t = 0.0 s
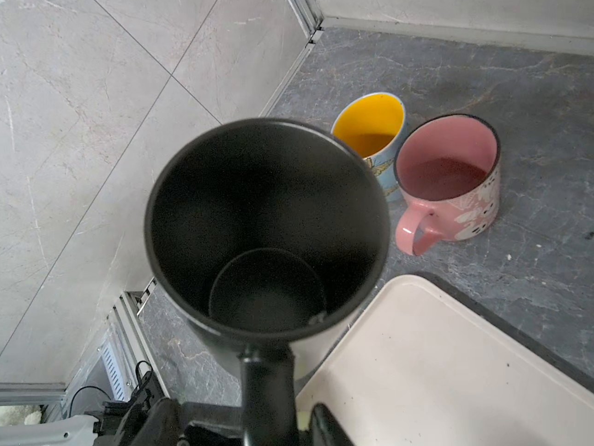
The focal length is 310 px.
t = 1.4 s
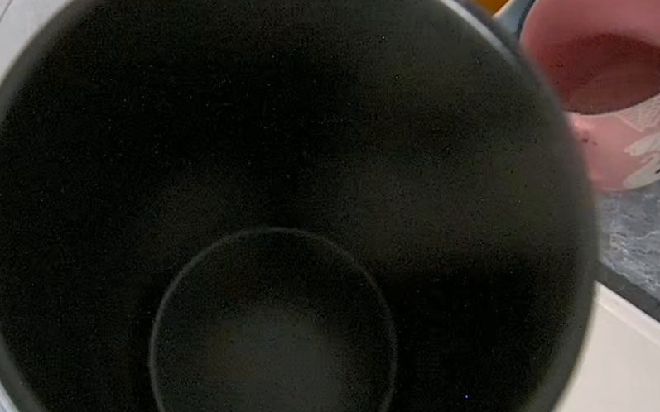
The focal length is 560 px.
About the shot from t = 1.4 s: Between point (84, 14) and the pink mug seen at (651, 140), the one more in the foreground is point (84, 14).
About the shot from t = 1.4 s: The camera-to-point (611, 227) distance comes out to 38.0 centimeters.
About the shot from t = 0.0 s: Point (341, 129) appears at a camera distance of 41.7 centimeters.
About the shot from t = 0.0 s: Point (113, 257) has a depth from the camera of 63.5 centimeters.
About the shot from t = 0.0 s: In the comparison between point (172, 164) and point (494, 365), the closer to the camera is point (172, 164).
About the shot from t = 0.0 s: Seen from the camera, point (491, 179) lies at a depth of 31.4 centimeters.
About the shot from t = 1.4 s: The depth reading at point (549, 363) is 7.0 centimeters.
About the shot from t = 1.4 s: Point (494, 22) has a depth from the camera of 8.9 centimeters.
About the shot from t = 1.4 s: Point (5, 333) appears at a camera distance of 6.3 centimeters.
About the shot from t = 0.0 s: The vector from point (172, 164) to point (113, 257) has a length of 66.2 centimeters.
